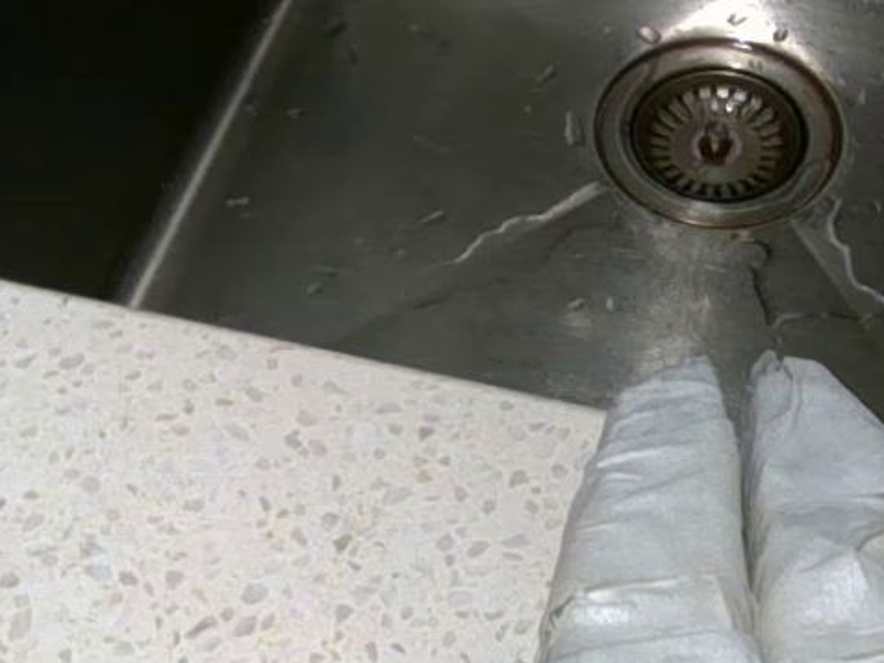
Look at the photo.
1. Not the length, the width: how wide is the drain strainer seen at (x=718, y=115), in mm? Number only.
122
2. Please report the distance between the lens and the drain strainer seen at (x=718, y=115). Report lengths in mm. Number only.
614
